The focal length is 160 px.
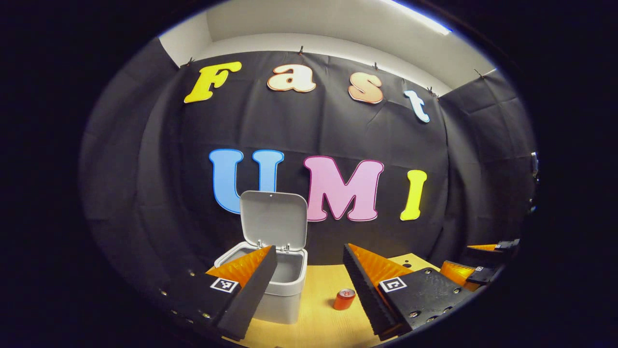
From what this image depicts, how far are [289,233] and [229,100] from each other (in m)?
0.727

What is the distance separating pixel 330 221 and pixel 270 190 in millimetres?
300

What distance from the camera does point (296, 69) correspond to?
24.29 inches

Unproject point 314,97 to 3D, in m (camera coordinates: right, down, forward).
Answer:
(0.020, -0.432, 0.627)

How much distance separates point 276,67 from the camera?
0.608 m

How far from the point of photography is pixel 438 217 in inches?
27.14

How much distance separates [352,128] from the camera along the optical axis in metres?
0.642

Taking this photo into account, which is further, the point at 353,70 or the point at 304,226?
the point at 353,70

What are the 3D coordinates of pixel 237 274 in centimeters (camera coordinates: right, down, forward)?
(-5.2, 7.8, 8.3)

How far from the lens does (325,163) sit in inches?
25.05

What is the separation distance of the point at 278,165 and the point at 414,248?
957 millimetres

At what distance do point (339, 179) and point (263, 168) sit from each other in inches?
12.70

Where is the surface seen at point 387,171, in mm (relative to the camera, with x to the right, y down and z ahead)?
(362, -39, 655)

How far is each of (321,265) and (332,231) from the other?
9.46 inches

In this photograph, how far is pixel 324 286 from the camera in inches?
20.74

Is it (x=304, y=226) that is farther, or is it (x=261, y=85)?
(x=261, y=85)

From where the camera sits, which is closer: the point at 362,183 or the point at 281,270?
the point at 281,270

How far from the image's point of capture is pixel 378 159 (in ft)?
2.133

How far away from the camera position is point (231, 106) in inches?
23.47

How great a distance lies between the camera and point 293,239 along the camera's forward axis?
41.7 cm

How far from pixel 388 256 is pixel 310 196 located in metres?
0.620
